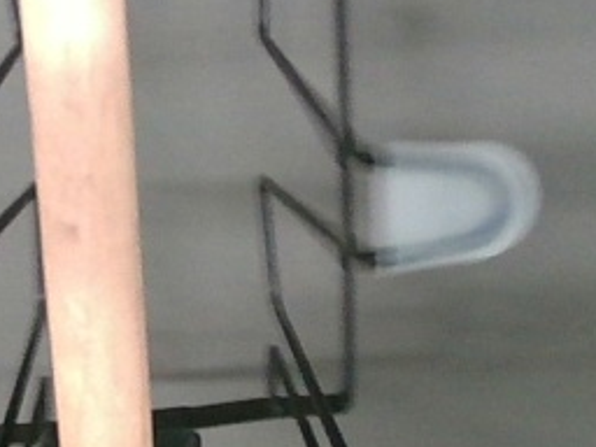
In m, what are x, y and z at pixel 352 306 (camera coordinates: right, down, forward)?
(0.023, 0.036, 0.408)

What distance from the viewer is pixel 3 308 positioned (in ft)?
1.338

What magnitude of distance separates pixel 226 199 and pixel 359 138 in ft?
0.207

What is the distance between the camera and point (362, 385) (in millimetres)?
424

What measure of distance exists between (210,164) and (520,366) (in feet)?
0.547

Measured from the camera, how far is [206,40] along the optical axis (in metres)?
0.377

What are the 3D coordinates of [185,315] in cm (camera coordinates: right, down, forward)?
(-5.2, 4.2, 41.2)

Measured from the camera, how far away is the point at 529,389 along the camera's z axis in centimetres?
42.7

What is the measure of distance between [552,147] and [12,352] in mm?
258

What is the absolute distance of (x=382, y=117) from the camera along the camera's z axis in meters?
0.390

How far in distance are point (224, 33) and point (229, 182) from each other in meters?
0.065

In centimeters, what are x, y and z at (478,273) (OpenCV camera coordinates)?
(7.8, 2.1, 41.0)

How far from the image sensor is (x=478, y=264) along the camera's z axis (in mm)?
409

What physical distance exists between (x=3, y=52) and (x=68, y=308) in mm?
284

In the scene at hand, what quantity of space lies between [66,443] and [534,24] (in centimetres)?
30.5

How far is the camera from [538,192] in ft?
1.317

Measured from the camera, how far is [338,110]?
38.9 cm

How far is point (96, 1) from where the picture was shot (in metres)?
0.110
